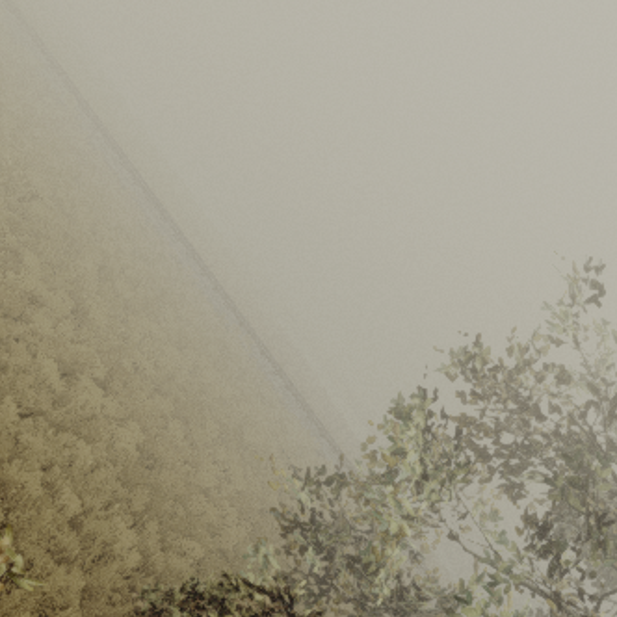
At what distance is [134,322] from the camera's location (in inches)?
660

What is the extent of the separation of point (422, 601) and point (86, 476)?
19.9 feet

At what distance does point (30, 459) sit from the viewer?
8851 millimetres

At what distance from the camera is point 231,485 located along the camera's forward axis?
1551cm

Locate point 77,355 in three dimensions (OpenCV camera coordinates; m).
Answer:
(-4.56, 1.01, 12.26)

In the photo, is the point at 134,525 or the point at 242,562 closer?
the point at 134,525

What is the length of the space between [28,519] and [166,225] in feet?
80.5

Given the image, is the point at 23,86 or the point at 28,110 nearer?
the point at 28,110

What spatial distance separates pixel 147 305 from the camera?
1951cm

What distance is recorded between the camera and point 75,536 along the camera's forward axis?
27.8 ft

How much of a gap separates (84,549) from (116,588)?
2.52 ft

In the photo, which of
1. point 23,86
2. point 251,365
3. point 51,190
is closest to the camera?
point 51,190

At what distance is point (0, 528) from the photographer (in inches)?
313

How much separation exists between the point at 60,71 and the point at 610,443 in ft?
108

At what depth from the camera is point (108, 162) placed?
29796mm

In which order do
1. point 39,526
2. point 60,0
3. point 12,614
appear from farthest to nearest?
point 60,0 → point 39,526 → point 12,614

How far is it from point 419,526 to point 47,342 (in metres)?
7.72

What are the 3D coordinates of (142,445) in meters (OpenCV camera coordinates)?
(-3.44, 2.92, 12.59)

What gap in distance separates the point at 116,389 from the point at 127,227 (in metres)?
13.4

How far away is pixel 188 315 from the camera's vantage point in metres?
23.5

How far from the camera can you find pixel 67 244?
17.1m

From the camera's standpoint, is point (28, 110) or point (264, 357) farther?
point (264, 357)
